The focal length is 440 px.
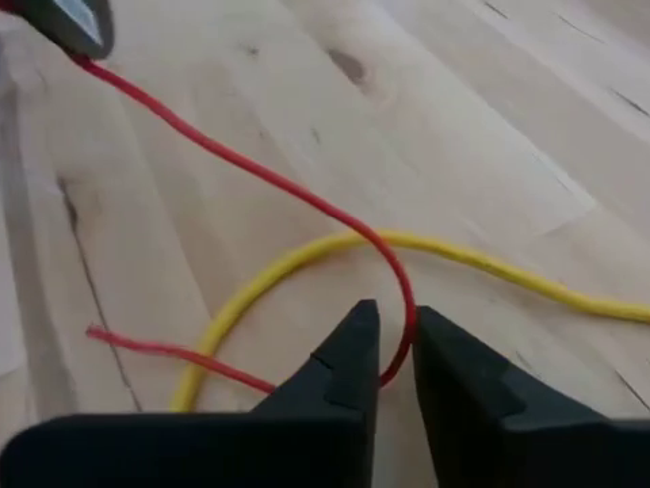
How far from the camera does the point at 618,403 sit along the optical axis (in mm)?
106

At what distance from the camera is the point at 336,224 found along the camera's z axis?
0.140 meters

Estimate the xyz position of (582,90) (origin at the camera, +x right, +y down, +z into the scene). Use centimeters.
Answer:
(11.4, -6.8, 18.4)

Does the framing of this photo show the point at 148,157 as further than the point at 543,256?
Yes

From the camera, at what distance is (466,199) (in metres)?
0.146

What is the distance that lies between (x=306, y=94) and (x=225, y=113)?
3.3 cm

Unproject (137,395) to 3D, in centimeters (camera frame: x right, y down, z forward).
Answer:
(-4.5, 3.7, 10.9)

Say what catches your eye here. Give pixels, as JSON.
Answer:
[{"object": "yellow cord", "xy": [489, 265]}]

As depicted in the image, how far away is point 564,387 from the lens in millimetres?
108

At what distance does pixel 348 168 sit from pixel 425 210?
0.031m

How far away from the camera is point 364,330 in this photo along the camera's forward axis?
87 millimetres

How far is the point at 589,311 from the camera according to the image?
4.72 inches

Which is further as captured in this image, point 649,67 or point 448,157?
point 649,67

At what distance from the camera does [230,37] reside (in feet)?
0.666

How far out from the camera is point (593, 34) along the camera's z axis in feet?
0.697

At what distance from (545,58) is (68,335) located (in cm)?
21.8

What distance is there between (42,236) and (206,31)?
0.121 m

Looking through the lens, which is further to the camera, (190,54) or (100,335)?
(190,54)
